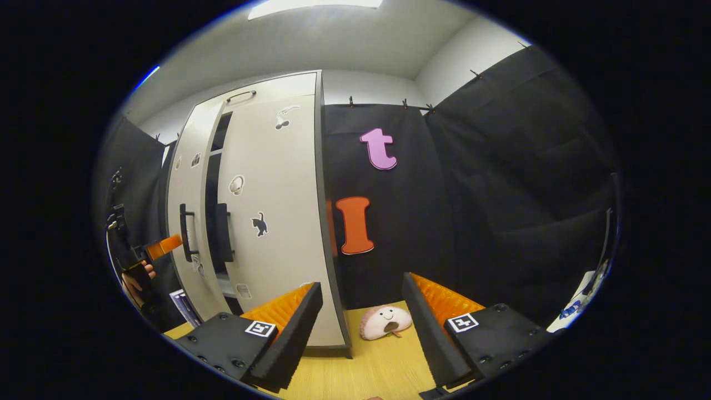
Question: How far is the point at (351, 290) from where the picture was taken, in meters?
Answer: approx. 0.824 meters

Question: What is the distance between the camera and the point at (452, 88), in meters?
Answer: approx. 1.174 meters

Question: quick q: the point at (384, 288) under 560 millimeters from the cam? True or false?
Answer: false

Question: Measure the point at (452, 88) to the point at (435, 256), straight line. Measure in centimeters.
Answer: approx. 171.3 centimeters

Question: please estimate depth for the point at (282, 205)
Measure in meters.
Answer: approx. 0.362 meters

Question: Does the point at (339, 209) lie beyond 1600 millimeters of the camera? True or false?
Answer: false

